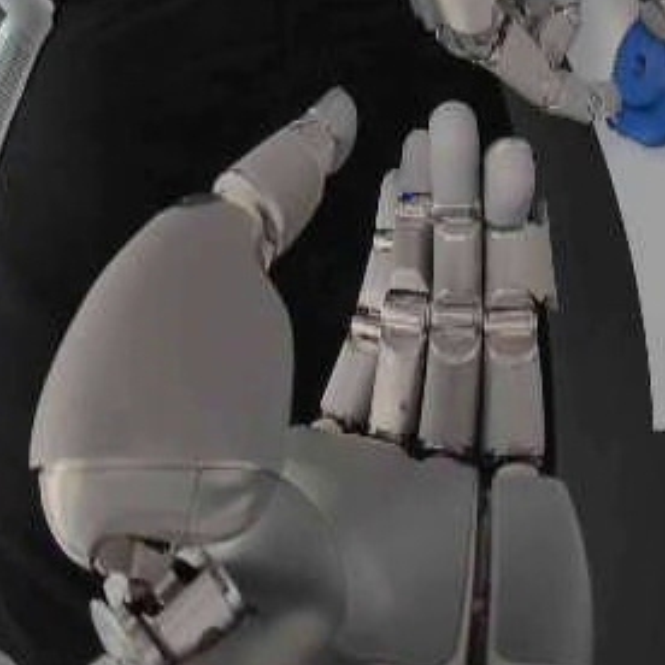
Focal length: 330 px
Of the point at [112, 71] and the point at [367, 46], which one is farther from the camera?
the point at [112, 71]

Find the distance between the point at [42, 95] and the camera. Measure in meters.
1.005 m

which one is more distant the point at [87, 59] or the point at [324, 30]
the point at [87, 59]

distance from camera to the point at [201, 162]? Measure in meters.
0.740 m

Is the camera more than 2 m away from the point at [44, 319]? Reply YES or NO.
NO

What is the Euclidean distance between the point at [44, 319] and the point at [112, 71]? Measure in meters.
0.787 m

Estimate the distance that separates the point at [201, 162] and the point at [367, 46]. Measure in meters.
0.488 m

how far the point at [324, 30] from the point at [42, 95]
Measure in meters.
1.447 m

